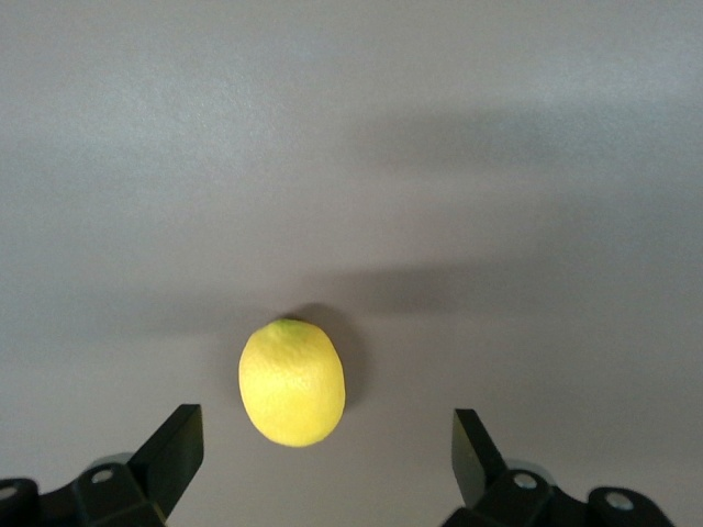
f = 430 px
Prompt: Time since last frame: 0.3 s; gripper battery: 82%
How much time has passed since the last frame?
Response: 0.3 s

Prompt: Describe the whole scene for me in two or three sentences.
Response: A single yellow lemon rests on a plain, grayish surface with soft shadows and a slight sheen. Two black gripper jaws with visible screws reach in from the bottom left and bottom right corners. Nothing else is lying on the surface.

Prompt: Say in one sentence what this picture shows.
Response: A lemon sits on a smooth gray surface in front of the open black jaws of a gripper.

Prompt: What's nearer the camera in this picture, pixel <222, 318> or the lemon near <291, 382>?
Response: lemon near <291, 382>

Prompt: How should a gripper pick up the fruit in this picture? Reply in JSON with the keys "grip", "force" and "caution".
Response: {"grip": "close the two jaws on opposite sides around its middle", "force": "gentle but firm", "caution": "it is rounded and may roll, so center it between the jaws before closing"}

